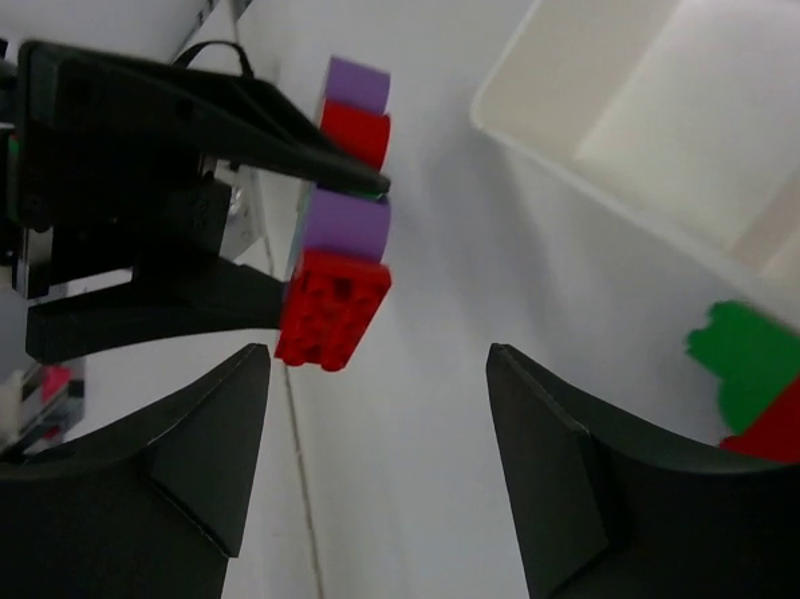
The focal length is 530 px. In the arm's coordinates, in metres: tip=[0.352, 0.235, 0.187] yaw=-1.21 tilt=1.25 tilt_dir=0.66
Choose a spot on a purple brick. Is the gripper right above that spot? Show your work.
Purple brick: pixel (359, 86)
Where the gripper would land: (613, 394)
Error right in the image ~ -0.050 m
Error up in the image ~ 0.140 m
Image right, in the arm's axes = (cos(yaw), sin(yaw)) = (cos(-1.21), sin(-1.21)) = (0.353, -0.936)
Image up, in the arm's axes = (-sin(yaw), cos(yaw)) = (0.936, 0.353)
Move = error right * image right + error up * image up = -0.050 * (0.353, -0.936) + 0.140 * (0.936, 0.353) = (0.113, 0.096) m
Goal = tip + move = (0.352, 0.235) + (0.113, 0.096) = (0.465, 0.331) m
Distance to move = sqrt(0.113**2 + 0.096**2) = 0.148 m
Lined up (within 0.02 m)? 0.148 >= 0.02, so no
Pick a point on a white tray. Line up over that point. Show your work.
White tray: pixel (649, 79)
Where the gripper would land: (613, 394)
Error right in the image ~ 0.046 m
Error up in the image ~ 0.177 m
Image right, in the arm's axes = (cos(yaw), sin(yaw)) = (cos(-1.21), sin(-1.21)) = (0.353, -0.936)
Image up, in the arm's axes = (-sin(yaw), cos(yaw)) = (0.936, 0.353)
Move = error right * image right + error up * image up = 0.046 * (0.353, -0.936) + 0.177 * (0.936, 0.353) = (0.182, 0.019) m
Goal = tip + move = (0.352, 0.235) + (0.182, 0.019) = (0.534, 0.254) m
Distance to move = sqrt(0.182**2 + 0.019**2) = 0.183 m
Lined up already (within 0.02 m)? 0.183 >= 0.02, so no
